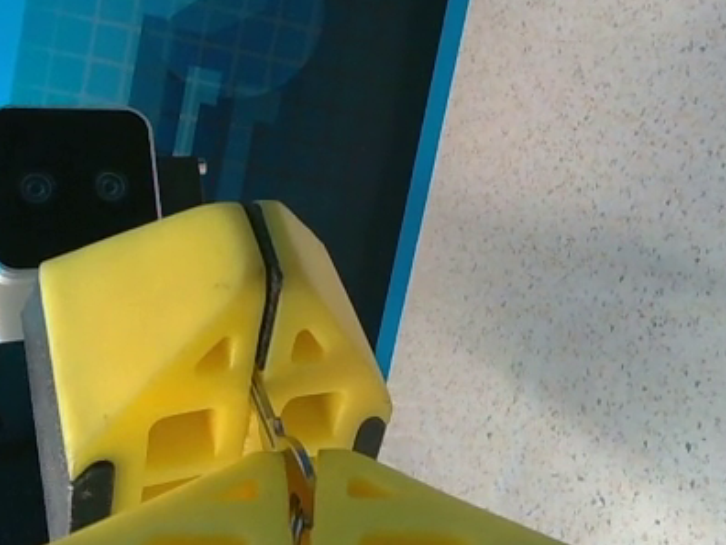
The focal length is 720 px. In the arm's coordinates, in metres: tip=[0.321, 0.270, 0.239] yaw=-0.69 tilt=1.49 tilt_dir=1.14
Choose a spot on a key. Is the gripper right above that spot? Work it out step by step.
Key: pixel (299, 456)
Where the gripper would land: (301, 488)
Offset right in the picture ≈ 0.008 m
Offset up in the picture ≈ -0.001 m
Picture right, in the arm's axes = (cos(yaw), sin(yaw)) = (cos(-0.69), sin(-0.69)) = (0.771, -0.637)
Picture up, in the arm's axes = (-sin(yaw), cos(yaw)) = (0.637, 0.771)
Move = offset right × picture right + offset up × picture up = 0.008 × (0.771, -0.637) + (-0.001) × (0.637, 0.771) = (0.006, -0.006) m
Target = tip + move = (0.321, 0.270) + (0.006, -0.006) = (0.327, 0.264) m
Length of the move = √(0.006² + (-0.006)²) = 0.008 m
Lined up (within 0.02 m)? 0.008 < 0.02, so yes
